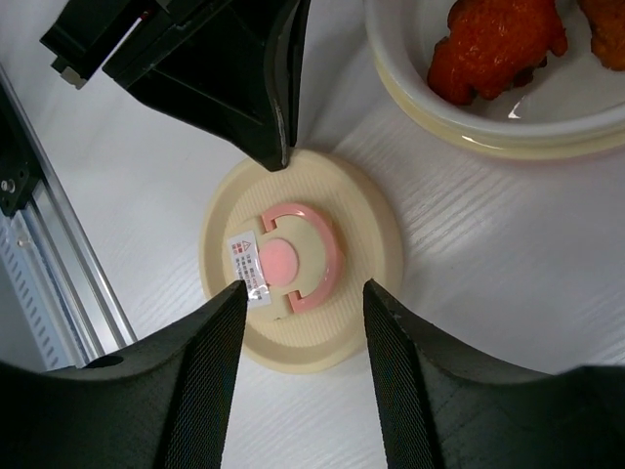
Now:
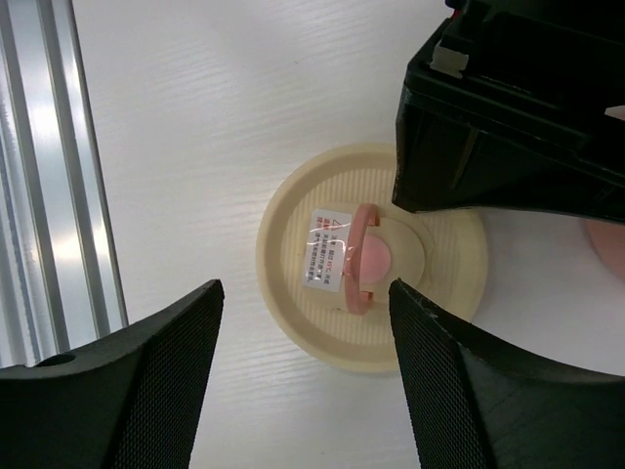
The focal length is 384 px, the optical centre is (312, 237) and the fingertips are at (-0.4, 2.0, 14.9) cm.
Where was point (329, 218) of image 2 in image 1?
[239, 241]
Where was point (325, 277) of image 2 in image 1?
[257, 293]
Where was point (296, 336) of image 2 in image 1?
[258, 359]
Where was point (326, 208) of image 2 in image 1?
[235, 234]
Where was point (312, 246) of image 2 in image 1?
[237, 272]
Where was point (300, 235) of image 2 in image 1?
[233, 267]
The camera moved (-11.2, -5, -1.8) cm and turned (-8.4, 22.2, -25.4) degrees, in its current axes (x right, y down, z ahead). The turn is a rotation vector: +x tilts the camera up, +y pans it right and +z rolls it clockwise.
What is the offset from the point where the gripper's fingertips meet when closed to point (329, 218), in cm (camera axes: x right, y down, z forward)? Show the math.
Match in image 1: (239, 241)
Lens distortion: small
With the camera's turn undone = (239, 241) rotated by (8.4, -22.2, 25.4) degrees = (86, 107)
Parallax in x = 86 − 329 = -243 px
Pixels from centre = 86 − 312 = -226 px
Depth = (focal length × move right − pixels from centre × move ahead) ÷ parallax = (384 × (-11.2) − (-226) × (-1.8)) ÷ (-243) = (-4300.8 − 406.8) ÷ (-243) = -4707.6 ÷ (-243) = 19.4 cm
Right of the camera = (x − centre x) × depth ÷ focal length = (329 − 312) × 19.4 ÷ 384 = 0.9 cm
Down from the camera = (y − centre y) × depth ÷ focal length = (218 − 237) × 19.4 ÷ 384 = -1.0 cm
Offset = (right, down, depth) − fingertips = (0.9, -1.0, 19.4) − (-0.4, 2.0, 14.9) = (1.3, -3.0, 4.5) cm
If I closed now, would that point be between the fingertips? no
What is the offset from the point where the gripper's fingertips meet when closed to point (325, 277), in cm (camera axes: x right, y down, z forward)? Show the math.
Match in image 1: (257, 293)
Lens distortion: small
With the camera's turn undone = (257, 293) rotated by (8.4, -22.2, 25.4) degrees = (84, 172)
Parallax in x = 84 − 325 = -241 px
Pixels from centre = 84 − 312 = -228 px
Depth = (focal length × move right − pixels from centre × move ahead) ÷ parallax = (384 × (-11.2) − (-228) × (-1.8)) ÷ (-241) = (-4300.8 − 410.4) ÷ (-241) = -4711.2 ÷ (-241) = 19.5 cm
Right of the camera = (x − centre x) × depth ÷ focal length = (325 − 312) × 19.5 ÷ 384 = 0.7 cm
Down from the camera = (y − centre y) × depth ÷ focal length = (277 − 237) × 19.5 ÷ 384 = 2.0 cm
Offset = (right, down, depth) − fingertips = (0.7, 2.0, 19.5) − (-0.4, 2.0, 14.9) = (1.1, 0.0, 4.6) cm
If I closed now, would that point be between the fingertips? no
